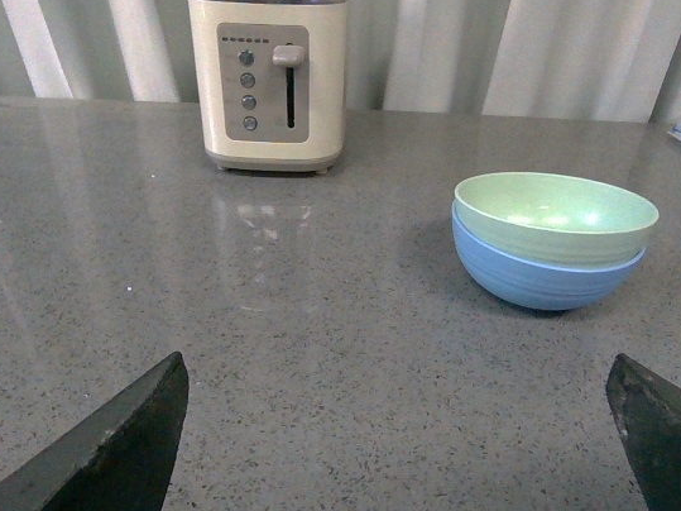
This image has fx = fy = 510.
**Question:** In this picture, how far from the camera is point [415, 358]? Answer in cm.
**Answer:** 31.5 cm

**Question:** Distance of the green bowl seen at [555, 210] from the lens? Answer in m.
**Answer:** 0.407 m

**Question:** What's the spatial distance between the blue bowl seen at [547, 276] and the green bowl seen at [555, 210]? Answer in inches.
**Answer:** 4.7 in

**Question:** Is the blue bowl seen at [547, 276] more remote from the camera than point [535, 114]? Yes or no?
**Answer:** no

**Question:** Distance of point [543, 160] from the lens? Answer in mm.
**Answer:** 635 mm

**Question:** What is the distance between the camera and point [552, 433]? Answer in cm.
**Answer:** 26.8 cm

